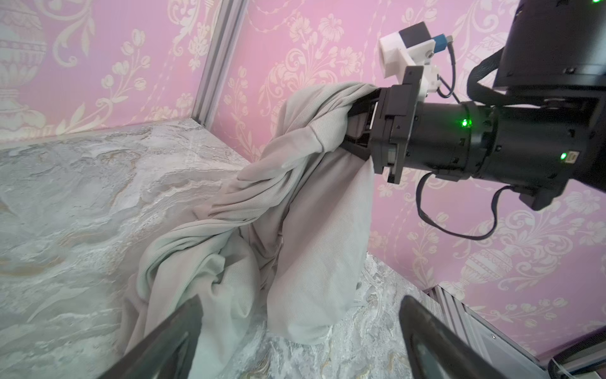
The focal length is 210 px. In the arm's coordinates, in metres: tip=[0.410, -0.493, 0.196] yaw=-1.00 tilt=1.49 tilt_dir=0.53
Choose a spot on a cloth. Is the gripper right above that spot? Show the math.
Cloth: at (295, 210)
Spot straight below the gripper: below the image
Error right in the image ~ 0.020 m
Error up in the image ~ 0.125 m
Image right, in the arm's axes = (cos(yaw), sin(yaw)) = (cos(-1.00), sin(-1.00)) = (0.540, -0.841)
Image up, in the arm's axes = (-sin(yaw), cos(yaw)) = (0.841, 0.540)
Move = error right * image right + error up * image up = 0.020 * (0.540, -0.841) + 0.125 * (0.841, 0.540) = (0.116, 0.051) m
New position = tip + move = (0.410, -0.493) + (0.116, 0.051) = (0.526, -0.442) m
Length of the move = sqrt(0.116**2 + 0.051**2) = 0.127 m
Lined up (within 0.02 m)? 0.127 >= 0.02, so no
